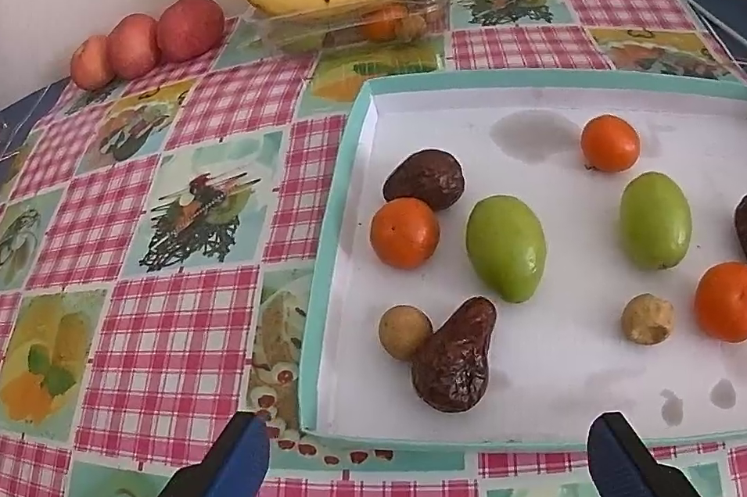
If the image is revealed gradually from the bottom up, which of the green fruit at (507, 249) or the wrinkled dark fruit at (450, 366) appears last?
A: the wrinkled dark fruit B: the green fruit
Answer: B: the green fruit
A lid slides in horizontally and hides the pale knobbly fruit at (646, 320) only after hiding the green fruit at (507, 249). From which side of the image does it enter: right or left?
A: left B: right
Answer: A: left
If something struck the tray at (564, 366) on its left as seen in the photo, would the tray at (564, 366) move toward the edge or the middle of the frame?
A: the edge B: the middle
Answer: A: the edge
